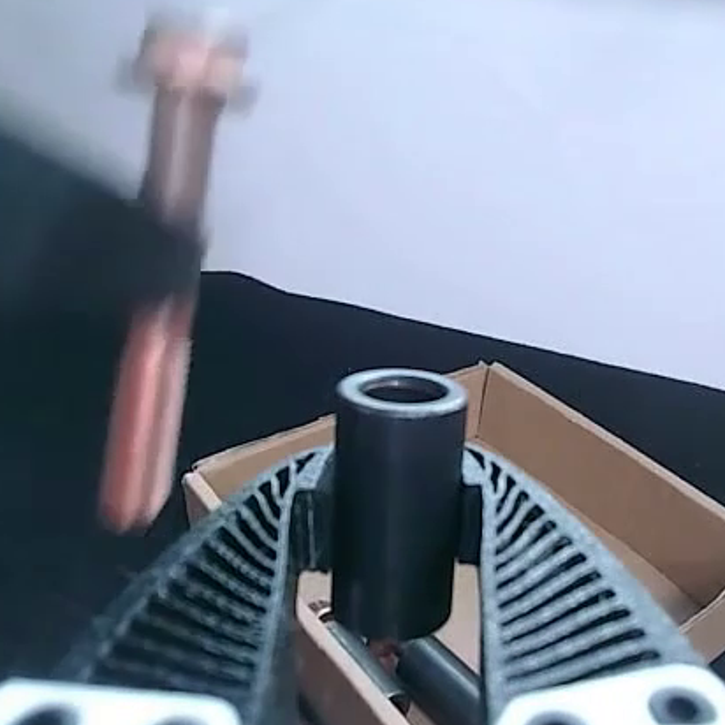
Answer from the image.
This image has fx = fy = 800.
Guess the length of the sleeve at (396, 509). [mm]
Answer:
42 mm
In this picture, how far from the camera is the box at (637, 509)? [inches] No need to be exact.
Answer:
13 in
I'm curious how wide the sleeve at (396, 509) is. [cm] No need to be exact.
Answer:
2 cm
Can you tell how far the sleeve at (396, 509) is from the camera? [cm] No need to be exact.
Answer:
12 cm
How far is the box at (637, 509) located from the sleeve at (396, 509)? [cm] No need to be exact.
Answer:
24 cm
